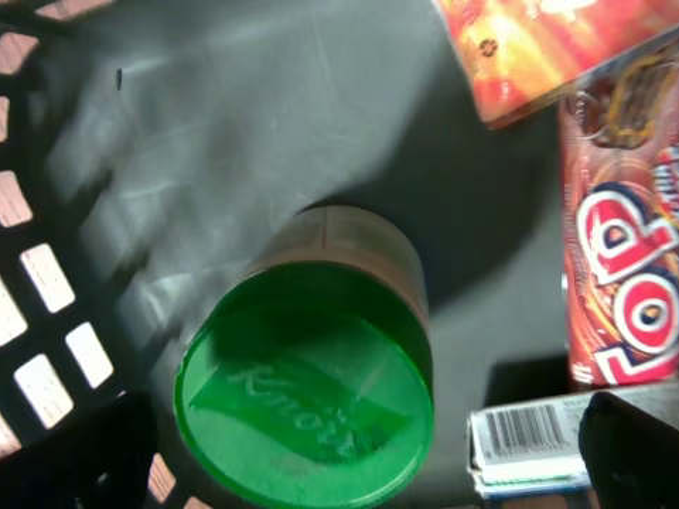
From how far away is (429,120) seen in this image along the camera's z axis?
0.165 meters

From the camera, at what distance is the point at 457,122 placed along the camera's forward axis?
0.536 ft

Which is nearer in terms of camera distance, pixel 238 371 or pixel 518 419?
pixel 238 371

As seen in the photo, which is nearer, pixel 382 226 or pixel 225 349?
pixel 225 349

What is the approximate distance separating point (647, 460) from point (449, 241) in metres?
0.117

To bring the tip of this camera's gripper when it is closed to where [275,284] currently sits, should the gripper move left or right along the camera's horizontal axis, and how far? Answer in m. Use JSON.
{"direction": "left", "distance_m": 0.020}

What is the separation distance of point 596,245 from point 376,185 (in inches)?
3.23

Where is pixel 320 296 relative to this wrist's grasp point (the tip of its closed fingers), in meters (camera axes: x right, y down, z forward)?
(-0.009, -0.024, 0.013)

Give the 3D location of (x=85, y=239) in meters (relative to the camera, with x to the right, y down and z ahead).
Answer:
(-0.105, -0.006, 0.195)

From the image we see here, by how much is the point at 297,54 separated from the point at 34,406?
6.13 inches

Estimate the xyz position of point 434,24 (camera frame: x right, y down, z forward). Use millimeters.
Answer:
(32, -78, 153)

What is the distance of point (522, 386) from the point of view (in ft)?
0.641

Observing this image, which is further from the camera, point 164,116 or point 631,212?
point 164,116

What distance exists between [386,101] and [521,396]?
137 millimetres

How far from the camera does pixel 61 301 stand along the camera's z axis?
7.20 inches

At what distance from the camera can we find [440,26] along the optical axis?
15.3 cm

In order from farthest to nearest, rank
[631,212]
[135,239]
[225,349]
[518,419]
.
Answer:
1. [135,239]
2. [518,419]
3. [631,212]
4. [225,349]

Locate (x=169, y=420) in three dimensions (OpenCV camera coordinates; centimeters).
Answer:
(-8.2, 8.0, 22.4)

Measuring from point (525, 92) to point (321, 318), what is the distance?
8.4 centimetres

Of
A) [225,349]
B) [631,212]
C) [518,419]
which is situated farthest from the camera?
[518,419]

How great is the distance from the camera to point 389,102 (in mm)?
165

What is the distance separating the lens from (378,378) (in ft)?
0.359

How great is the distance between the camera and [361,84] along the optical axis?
6.46 inches

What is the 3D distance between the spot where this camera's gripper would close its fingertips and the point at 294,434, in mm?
30

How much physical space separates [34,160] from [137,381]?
0.332ft

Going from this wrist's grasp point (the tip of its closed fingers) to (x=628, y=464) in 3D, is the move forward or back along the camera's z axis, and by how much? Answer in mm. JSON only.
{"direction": "back", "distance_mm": 20}

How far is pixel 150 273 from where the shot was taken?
0.204 metres
